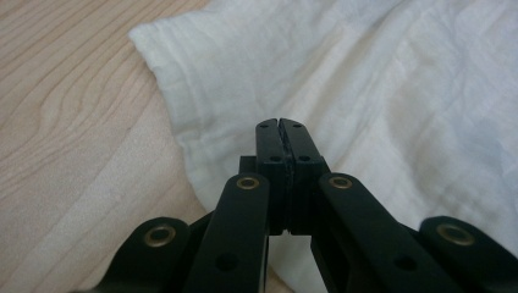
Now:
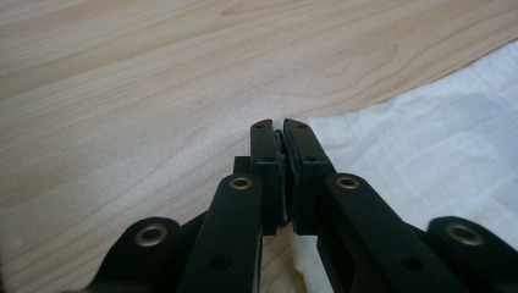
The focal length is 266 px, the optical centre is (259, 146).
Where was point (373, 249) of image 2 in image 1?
on the gripper
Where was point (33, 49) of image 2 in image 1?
out of view
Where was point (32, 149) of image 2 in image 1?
out of view
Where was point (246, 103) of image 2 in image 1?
out of view
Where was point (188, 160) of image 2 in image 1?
out of view
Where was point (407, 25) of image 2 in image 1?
out of view
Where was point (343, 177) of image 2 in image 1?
on the gripper
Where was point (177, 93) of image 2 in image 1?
out of view
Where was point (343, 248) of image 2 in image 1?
on the gripper
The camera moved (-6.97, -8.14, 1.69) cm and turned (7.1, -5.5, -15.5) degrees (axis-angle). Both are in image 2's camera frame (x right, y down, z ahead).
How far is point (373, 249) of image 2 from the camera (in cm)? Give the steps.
Same point in image 1: it moves with the camera, so can't triangulate
Depth ≈ 5.2 cm
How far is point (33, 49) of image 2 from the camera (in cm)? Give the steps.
Same point in image 1: out of view, so can't triangulate
Depth ≈ 13.8 cm
